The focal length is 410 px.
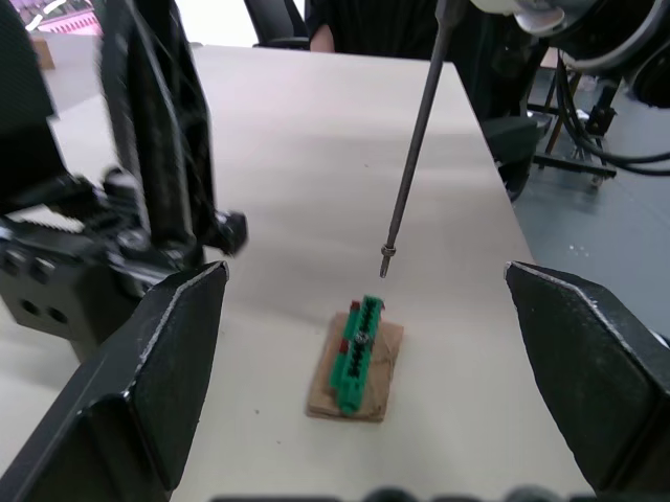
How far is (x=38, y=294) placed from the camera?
0.347 feet

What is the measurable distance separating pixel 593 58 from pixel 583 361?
0.830ft

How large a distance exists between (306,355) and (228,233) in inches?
2.53

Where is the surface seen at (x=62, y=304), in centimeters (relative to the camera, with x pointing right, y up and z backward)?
(-7.1, -1.4, -10.5)

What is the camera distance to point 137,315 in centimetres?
7.1

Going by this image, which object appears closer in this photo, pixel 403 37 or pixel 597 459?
pixel 597 459

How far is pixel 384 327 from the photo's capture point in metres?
0.175

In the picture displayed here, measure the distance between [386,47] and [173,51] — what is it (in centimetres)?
87.0

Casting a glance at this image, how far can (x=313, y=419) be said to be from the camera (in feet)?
0.467

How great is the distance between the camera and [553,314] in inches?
3.15

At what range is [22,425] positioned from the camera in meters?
0.137

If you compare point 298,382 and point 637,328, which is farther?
point 298,382

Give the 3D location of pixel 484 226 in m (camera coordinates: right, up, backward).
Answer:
(0.088, 0.014, -0.247)

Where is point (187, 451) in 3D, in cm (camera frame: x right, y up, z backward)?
(-2.7, -3.6, -7.3)

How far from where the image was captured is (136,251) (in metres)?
0.110

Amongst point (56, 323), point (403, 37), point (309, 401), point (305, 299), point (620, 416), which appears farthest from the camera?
point (403, 37)

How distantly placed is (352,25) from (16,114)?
2.982 ft

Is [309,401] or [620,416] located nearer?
[620,416]

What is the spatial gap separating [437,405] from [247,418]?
0.067 m

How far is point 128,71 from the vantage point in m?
0.087

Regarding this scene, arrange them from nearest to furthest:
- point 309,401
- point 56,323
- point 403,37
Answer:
1. point 56,323
2. point 309,401
3. point 403,37

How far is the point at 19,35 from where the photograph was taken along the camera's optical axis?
0.362 feet

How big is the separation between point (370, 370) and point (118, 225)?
3.95 inches
